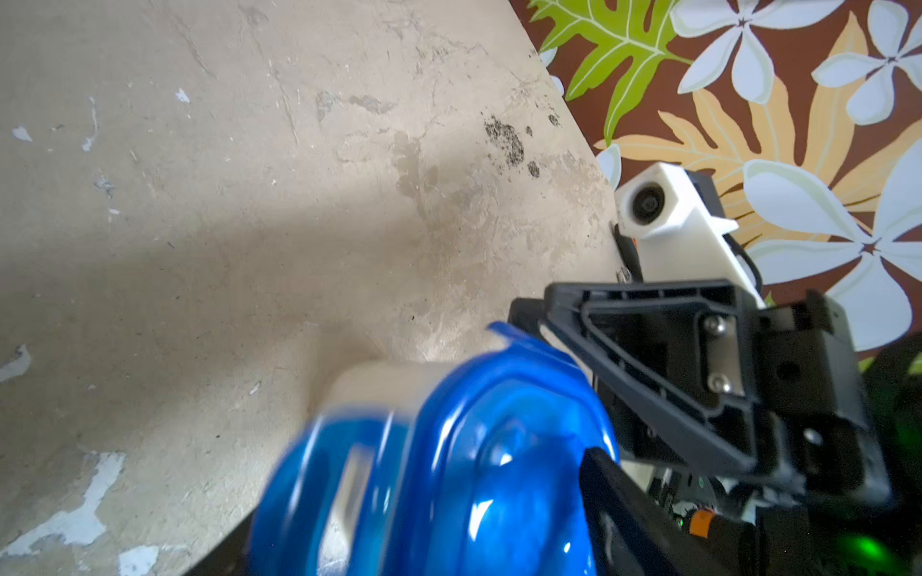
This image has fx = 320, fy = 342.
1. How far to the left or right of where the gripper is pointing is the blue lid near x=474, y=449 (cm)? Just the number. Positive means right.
0.4
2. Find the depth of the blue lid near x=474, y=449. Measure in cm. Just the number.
7.9
